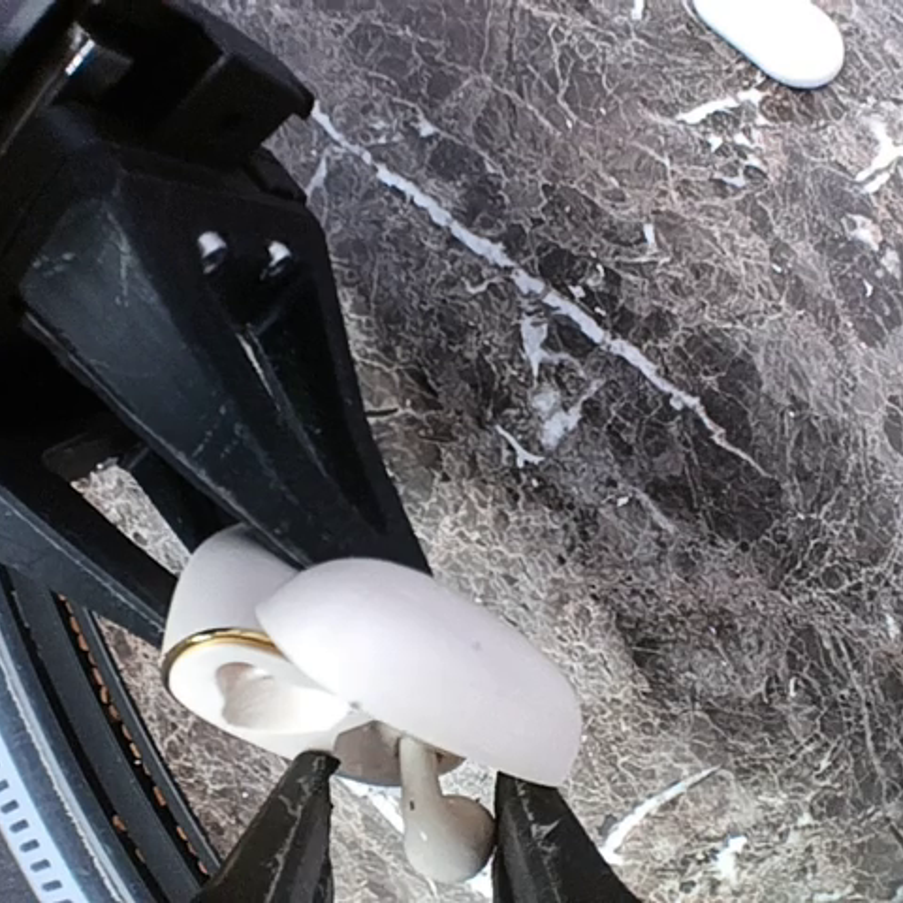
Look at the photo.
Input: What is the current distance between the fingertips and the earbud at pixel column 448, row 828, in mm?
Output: 11 mm
